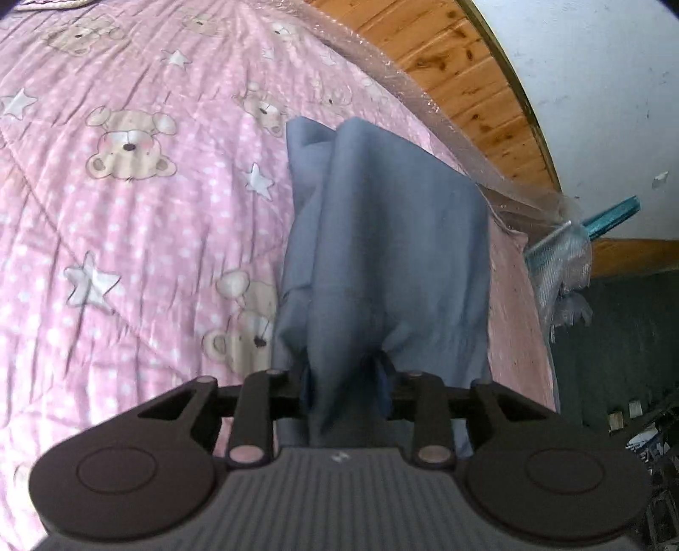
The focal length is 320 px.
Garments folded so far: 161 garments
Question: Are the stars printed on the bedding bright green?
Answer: No, they're whitish-grey.

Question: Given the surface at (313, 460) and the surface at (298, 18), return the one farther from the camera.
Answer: the surface at (298, 18)

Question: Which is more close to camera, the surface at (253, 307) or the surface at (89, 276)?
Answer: the surface at (89, 276)

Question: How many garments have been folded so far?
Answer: So far, 161 garments have been folded.

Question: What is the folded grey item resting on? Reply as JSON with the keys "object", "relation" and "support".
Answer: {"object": "folded grey cloth", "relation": "on", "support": "pink quilted bedding"}

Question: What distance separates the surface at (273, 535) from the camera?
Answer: 1.5 inches

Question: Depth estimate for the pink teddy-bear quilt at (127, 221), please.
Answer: 5.0 inches

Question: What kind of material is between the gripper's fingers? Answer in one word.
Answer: Cloth

